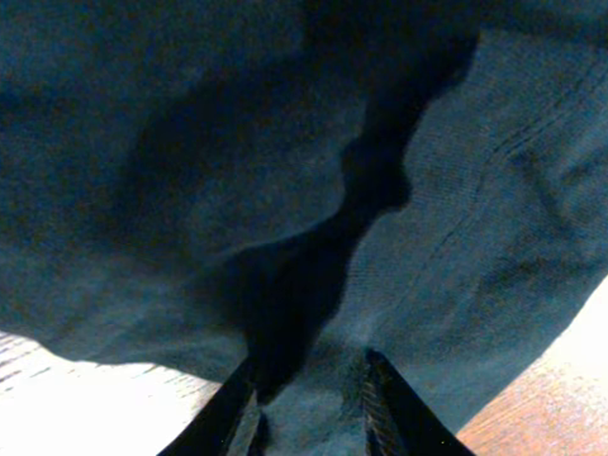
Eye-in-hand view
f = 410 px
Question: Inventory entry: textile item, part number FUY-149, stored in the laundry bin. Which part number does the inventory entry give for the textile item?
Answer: FUY-149

Question: depth of pixel (82,52)
(Unit: cm)
Answer: 6.9 cm

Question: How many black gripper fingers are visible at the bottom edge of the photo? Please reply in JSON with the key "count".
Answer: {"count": 2}

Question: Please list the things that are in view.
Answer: Dark blue fabric, black gripper fingers, a bright white area and a patch of brownish surface are in view.

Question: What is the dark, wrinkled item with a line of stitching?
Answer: It is a piece of fabric, possibly a garment.

Question: Less than 5.5 cm from the camera: is that where the point at (308,412) is?
Answer: no

